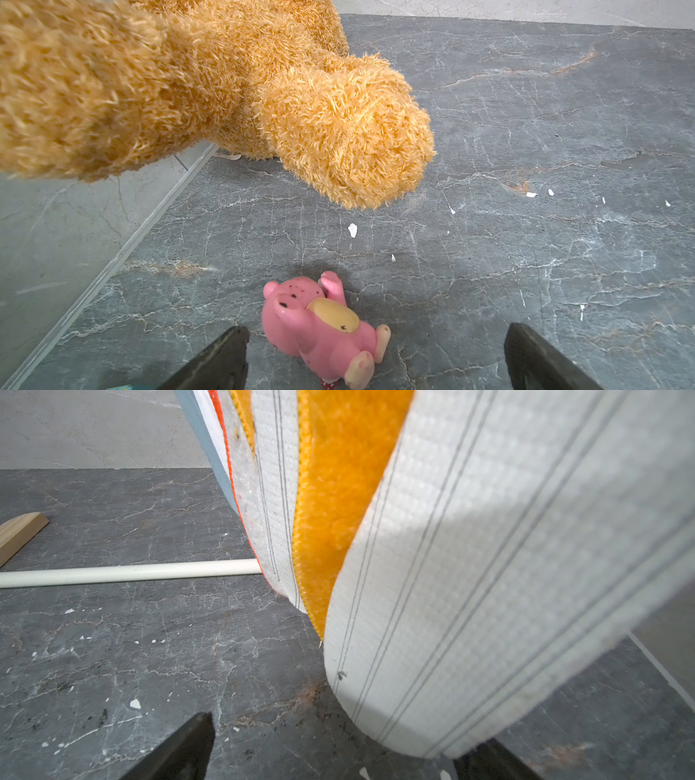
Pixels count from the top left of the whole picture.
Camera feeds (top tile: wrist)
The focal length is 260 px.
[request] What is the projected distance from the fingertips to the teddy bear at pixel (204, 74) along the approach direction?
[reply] About 3.1 in.
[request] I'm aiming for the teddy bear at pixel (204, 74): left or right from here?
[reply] Left.
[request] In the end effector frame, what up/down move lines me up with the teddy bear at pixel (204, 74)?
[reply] Up 3.1 in.
